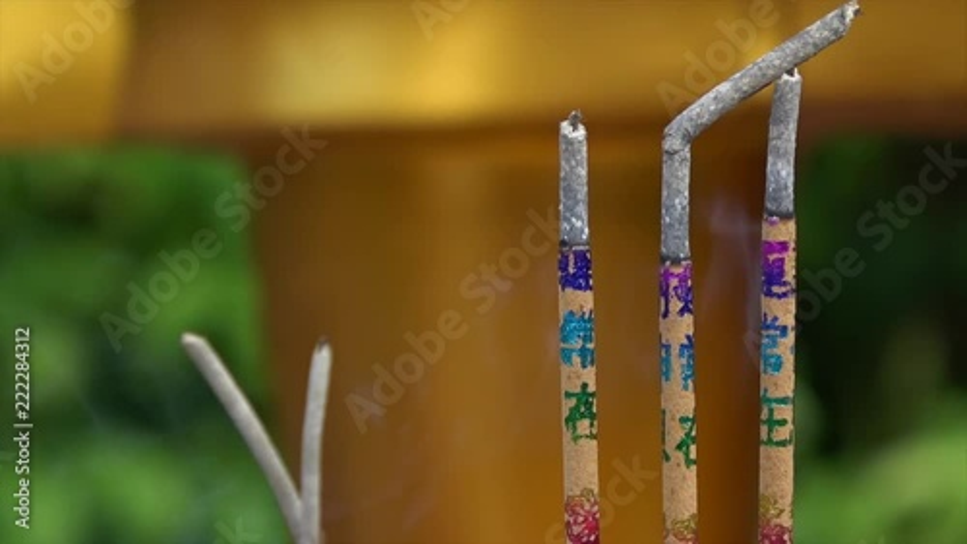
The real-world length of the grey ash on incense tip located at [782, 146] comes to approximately 34 mm.
